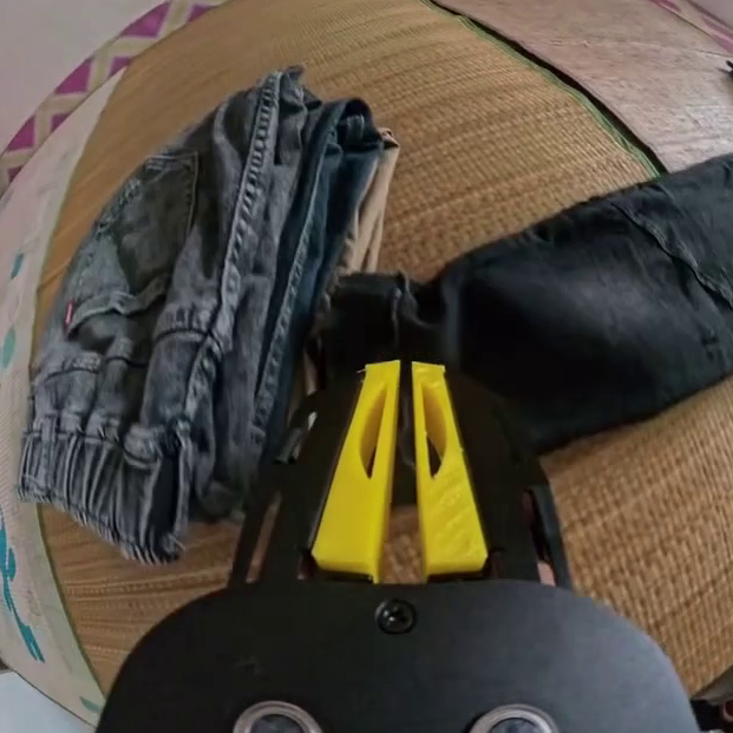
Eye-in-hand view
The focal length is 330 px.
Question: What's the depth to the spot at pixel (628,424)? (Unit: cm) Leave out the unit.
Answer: 21.5

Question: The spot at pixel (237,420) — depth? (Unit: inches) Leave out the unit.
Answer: 7.8

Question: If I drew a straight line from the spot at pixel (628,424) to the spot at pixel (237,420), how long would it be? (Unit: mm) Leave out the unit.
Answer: 294

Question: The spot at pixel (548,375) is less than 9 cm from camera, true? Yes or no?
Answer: No

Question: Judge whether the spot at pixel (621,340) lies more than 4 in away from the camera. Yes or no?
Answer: Yes

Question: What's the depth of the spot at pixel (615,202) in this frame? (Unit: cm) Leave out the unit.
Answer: 23.6

